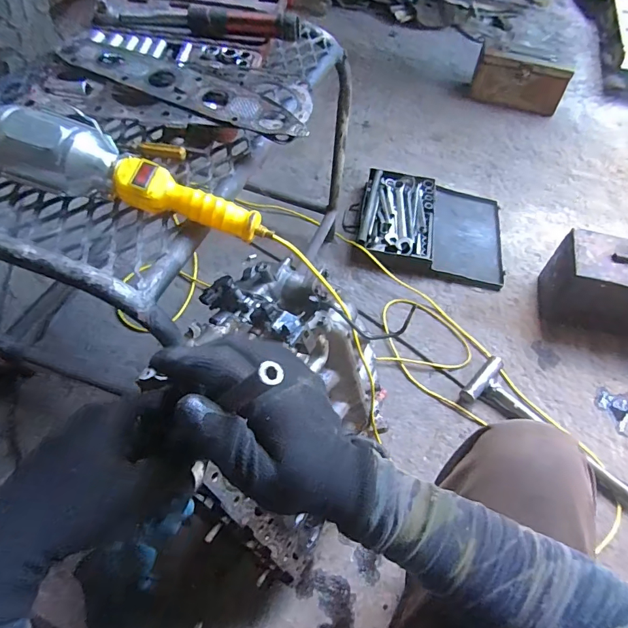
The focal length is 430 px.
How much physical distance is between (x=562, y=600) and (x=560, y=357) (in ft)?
2.76

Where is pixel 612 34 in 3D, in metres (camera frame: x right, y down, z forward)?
(1.300, -1.202, 1.856)

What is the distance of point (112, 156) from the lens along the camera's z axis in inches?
19.39

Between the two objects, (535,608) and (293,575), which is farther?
(293,575)

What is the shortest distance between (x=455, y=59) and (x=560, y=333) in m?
1.41

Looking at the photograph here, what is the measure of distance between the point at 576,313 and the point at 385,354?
463mm

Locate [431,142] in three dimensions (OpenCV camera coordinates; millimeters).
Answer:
(400, -568, 1454)

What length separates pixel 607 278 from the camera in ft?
3.09

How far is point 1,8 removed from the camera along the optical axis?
108.5cm

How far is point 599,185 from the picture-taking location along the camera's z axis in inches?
55.64

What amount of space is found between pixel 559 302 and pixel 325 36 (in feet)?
2.47

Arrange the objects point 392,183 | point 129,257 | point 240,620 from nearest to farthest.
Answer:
point 129,257
point 240,620
point 392,183

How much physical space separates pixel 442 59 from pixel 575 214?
0.95 meters

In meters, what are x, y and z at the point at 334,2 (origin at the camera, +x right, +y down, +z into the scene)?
(0.097, -1.333, 1.936)

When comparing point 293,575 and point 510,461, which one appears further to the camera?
point 293,575

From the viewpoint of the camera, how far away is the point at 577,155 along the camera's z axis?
148.5cm

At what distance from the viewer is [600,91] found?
5.937 ft

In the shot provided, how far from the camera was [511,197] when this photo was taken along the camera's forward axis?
4.487 ft

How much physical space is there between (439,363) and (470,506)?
0.71m

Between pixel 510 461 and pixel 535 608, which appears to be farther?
pixel 510 461

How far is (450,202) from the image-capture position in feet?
4.17

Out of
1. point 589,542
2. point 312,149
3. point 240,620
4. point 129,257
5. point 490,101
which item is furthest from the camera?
point 490,101

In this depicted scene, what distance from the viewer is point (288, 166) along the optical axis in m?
1.34
